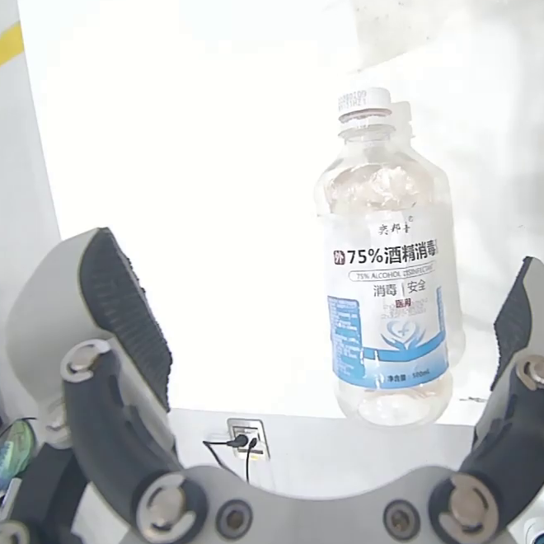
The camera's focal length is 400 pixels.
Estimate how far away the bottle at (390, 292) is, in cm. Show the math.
True span ≈ 17.4 cm
Endpoints: (372, 87), (403, 424)
Apparent span = √((403 - 372)² + (424 - 87)²) = 338 px
Distance from the camera = focal length × true span / apparent span = 400 × 17.4 / 338 = 20.6 cm
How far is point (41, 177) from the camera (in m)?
1.214
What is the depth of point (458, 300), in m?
0.240
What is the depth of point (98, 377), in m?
0.082
